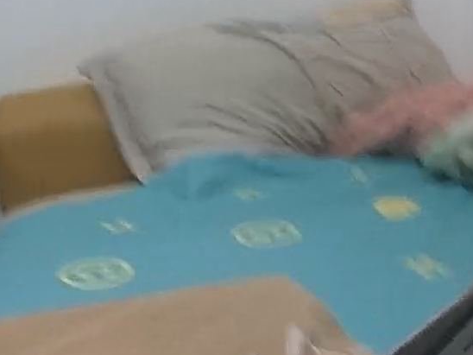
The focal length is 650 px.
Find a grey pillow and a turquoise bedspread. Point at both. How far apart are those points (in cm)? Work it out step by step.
Grey pillow: pixel (186, 91), depth ≈ 111.4 cm
Turquoise bedspread: pixel (381, 240), depth ≈ 70.0 cm
Offset across the image ≈ 31.7 cm
Depth offset = 111.4 − 70.0 = 41.4 cm
Straight-line distance = √(offset across the image² + depth offset²) = √(31.7² + 41.4²) = 52.1 cm
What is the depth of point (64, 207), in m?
1.02
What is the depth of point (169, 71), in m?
1.14
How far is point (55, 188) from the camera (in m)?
1.16
